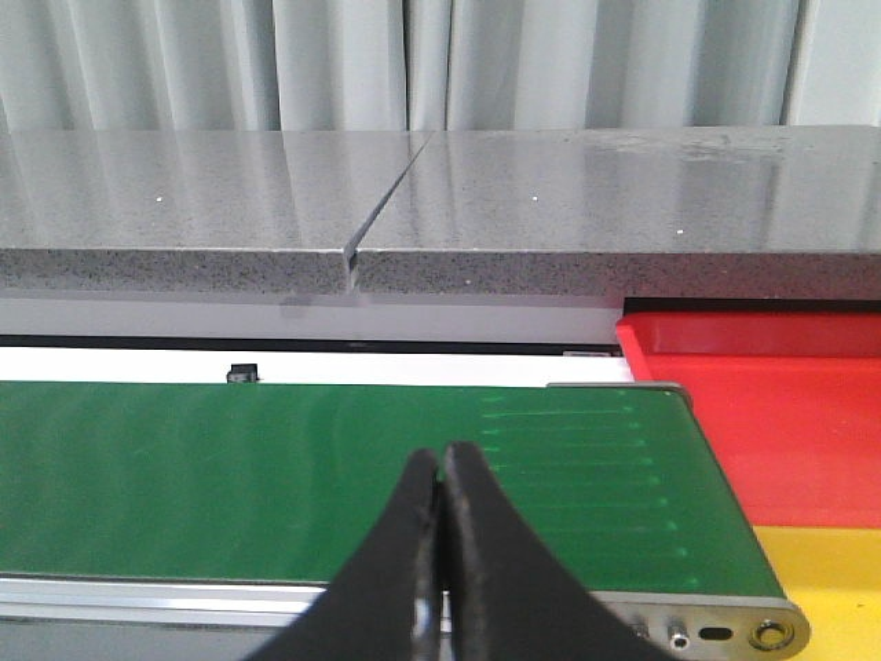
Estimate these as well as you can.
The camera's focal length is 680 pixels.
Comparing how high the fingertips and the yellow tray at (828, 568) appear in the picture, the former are higher.
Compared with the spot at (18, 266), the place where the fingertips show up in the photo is lower.
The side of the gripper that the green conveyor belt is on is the left.
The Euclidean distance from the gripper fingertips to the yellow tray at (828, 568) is 11.7 inches.
